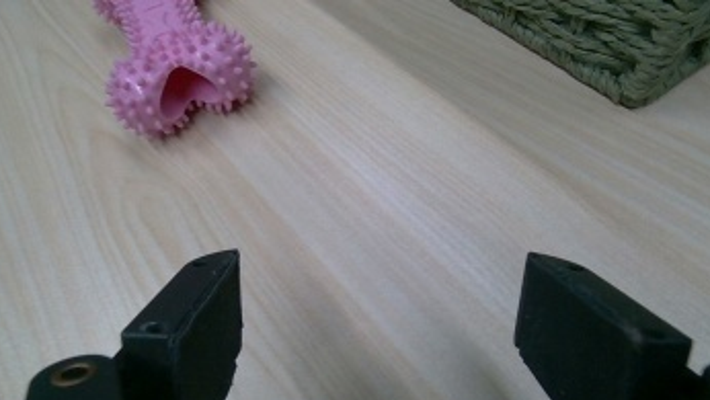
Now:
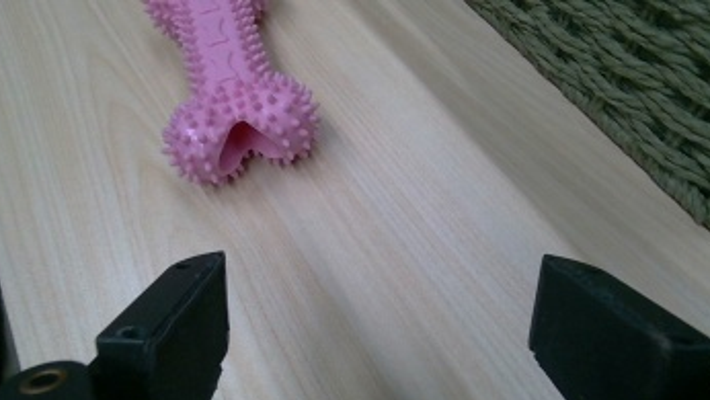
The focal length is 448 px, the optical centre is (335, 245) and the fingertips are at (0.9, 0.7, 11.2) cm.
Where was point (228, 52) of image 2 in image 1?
[163, 12]
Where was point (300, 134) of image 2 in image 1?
[235, 72]
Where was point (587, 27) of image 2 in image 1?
out of view
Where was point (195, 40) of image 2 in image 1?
[133, 7]
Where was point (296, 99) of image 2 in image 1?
[227, 39]
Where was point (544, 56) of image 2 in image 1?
out of view
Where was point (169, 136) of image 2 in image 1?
[110, 87]
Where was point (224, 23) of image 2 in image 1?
out of view
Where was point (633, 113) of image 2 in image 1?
[539, 14]
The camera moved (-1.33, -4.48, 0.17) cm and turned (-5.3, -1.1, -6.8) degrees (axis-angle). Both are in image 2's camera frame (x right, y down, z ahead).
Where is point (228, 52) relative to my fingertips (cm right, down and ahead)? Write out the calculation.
Match in image 1: (163, 12)
Lens distortion: small
Corrected for the turn = (163, 12) rotated by (5.3, 1.1, 6.8) degrees = (196, -61)
Shift in y = -61 - 52 = -113 px
Pixels from centre = -61 - 245 = -306 px
Depth = (focal length * move down - pixels from centre * move ahead) / shift = (448 * (-4.48) - (-306) * 0.17) / (-113) = (-2007.04 - (-52.02)) / (-113) = -1955.02 / (-113) = 17.3 cm
Right of the camera = (x - centre x) * depth / focal length = (228 - 335) * 17.3 / 448 = -4.1 cm
Down from the camera = (y - centre y) * depth / focal length = (52 - 245) * 17.3 / 448 = -7.5 cm
Offset = (right, down, depth) - fingertips = (-4.1, -7.5, 17.3) - (0.9, 0.7, 11.2) = (-5.0, -8.2, 6.1) cm
Between the fingers? no
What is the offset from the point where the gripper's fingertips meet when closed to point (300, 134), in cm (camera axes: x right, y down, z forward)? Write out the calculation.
Match in image 1: (235, 72)
Lens distortion: small
Corrected for the turn = (235, 72) rotated by (5.3, 1.1, 6.8) degrees = (264, 13)
Shift in y = 13 - 134 = -121 px
Pixels from centre = 13 - 245 = -232 px
Depth = (focal length * move down - pixels from centre * move ahead) / shift = (448 * (-4.48) - (-232) * 0.17) / (-121) = (-2007.04 - (-39.44)) / (-121) = -1967.6 / (-121) = 16.3 cm
Right of the camera = (x - centre x) * depth / focal length = (300 - 335) * 16.3 / 448 = -1.3 cm
Down from the camera = (y - centre y) * depth / focal length = (134 - 245) * 16.3 / 448 = -4.0 cm
Offset = (right, down, depth) - fingertips = (-1.3, -4.0, 16.3) - (0.9, 0.7, 11.2) = (-2.2, -4.7, 5.1) cm
Between the fingers? no
